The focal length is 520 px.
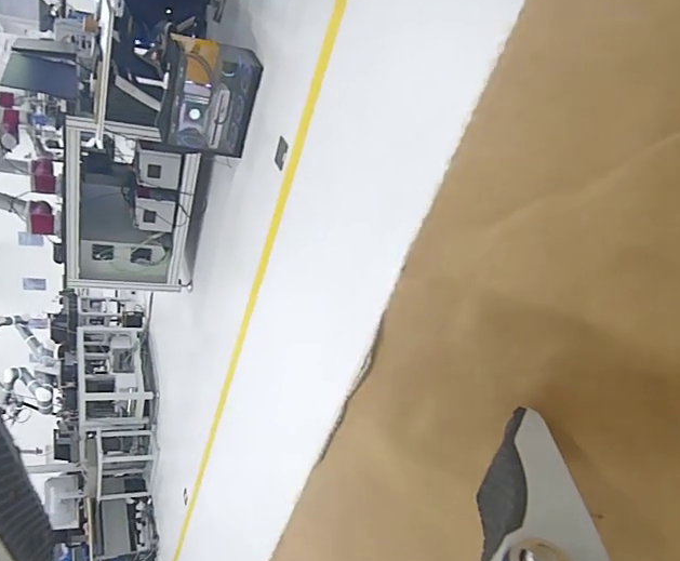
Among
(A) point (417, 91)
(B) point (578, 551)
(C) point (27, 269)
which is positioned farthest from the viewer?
(C) point (27, 269)

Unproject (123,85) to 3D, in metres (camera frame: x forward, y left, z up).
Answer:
(2.710, 1.103, 1.001)

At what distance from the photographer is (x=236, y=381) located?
2.70 m

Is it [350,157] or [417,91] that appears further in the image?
[350,157]

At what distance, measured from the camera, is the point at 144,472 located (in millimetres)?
4870

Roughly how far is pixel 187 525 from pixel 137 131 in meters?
2.68

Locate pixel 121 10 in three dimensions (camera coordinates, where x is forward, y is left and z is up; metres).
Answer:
(3.057, 1.238, 1.539)

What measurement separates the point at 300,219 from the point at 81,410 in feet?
11.59

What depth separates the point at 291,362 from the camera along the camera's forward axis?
2.13 meters

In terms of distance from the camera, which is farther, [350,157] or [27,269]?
[27,269]

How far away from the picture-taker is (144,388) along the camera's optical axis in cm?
460.9

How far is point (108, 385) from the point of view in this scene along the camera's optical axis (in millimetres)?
4702

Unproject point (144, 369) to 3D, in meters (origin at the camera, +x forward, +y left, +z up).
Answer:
(4.800, 1.894, -0.831)

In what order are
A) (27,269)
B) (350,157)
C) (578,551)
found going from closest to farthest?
(578,551)
(350,157)
(27,269)

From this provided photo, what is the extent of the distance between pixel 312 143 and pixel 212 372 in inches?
62.38

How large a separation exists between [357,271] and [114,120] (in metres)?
1.91

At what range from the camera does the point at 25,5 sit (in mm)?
6143

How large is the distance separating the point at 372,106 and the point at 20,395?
4.66m

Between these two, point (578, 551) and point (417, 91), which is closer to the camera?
point (578, 551)

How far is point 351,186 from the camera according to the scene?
1847mm

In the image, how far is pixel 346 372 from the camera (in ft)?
5.75

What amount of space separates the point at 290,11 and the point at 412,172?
1250 millimetres

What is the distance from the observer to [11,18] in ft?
20.22
